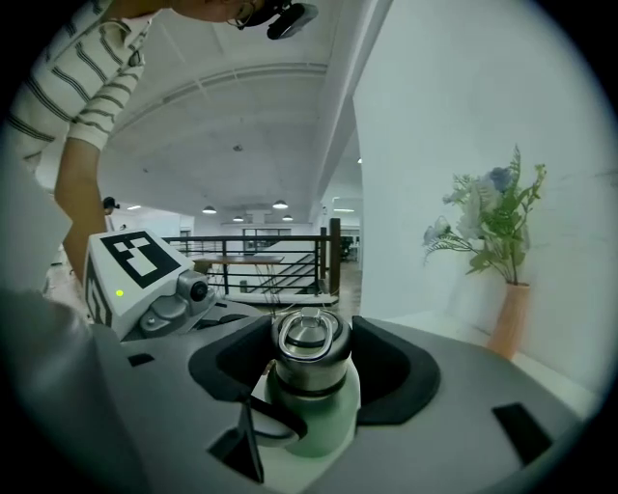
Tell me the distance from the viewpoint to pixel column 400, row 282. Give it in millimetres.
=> It's about 515 millimeters away.
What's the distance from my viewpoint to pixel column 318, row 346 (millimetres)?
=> Approximately 85 millimeters.
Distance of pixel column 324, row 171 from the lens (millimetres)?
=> Depth: 2384 millimeters.
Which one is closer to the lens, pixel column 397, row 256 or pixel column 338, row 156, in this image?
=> Looks like pixel column 397, row 256.
